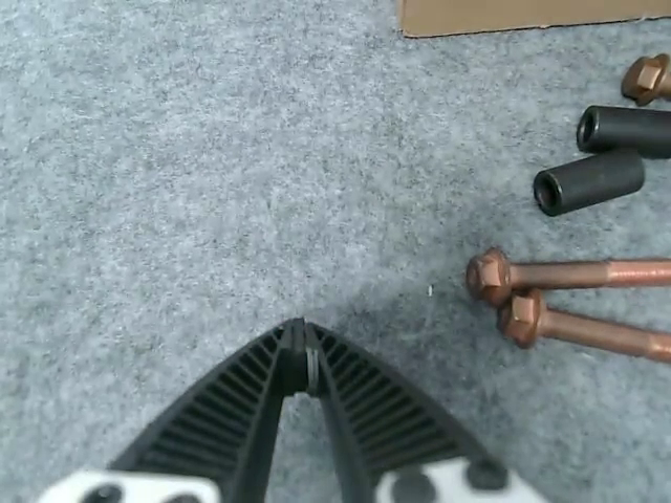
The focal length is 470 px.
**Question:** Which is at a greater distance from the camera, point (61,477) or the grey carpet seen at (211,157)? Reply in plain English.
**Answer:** Of point (61,477) and the grey carpet seen at (211,157), the one with the larger depth is the grey carpet seen at (211,157).

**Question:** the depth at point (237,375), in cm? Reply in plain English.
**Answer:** In camera coordinates, point (237,375) has a depth of 10.6 cm.

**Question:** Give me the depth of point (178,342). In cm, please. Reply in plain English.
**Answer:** The depth of point (178,342) is 16.9 cm.

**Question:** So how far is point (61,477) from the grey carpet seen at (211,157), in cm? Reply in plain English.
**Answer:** The vector from point (61,477) to the grey carpet seen at (211,157) has a length of 12.8 cm.

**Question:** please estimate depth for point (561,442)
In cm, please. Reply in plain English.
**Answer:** Point (561,442) lies at roughly 15.1 cm from the camera.

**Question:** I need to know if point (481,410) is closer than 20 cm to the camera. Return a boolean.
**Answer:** true

